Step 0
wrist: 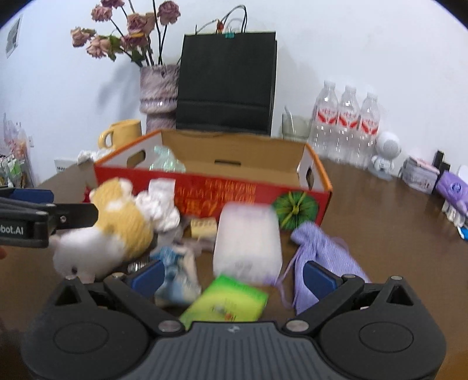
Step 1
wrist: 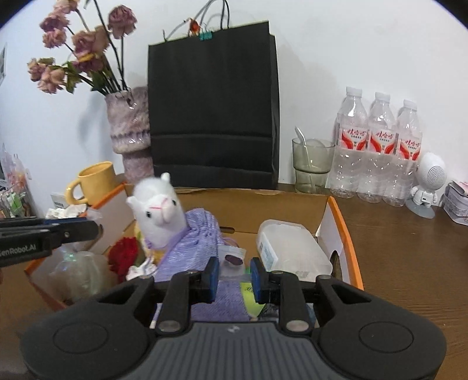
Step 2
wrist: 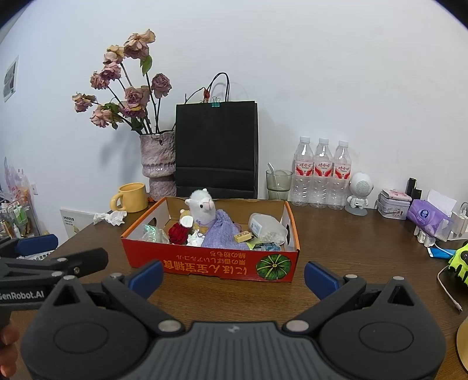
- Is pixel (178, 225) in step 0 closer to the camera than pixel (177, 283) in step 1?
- no
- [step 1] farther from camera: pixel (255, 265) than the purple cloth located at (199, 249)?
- no
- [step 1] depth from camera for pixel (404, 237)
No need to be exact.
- 0.29 m
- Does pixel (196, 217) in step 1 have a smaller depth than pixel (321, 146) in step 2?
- yes
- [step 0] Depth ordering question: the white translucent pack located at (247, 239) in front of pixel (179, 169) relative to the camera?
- yes
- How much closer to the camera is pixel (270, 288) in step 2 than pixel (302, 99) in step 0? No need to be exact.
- 0.19 m
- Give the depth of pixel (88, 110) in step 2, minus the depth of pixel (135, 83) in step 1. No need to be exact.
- 0.31 m
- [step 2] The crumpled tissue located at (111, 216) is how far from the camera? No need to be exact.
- 0.59 m
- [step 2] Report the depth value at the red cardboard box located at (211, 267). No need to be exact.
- 0.37 m
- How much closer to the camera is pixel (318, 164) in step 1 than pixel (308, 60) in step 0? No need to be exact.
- 0.09 m
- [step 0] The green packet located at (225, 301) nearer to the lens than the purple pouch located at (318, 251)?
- yes
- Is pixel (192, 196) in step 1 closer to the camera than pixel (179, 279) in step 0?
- no
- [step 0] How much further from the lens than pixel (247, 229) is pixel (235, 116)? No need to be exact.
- 0.29 m
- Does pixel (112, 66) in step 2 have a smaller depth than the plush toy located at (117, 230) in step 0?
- no
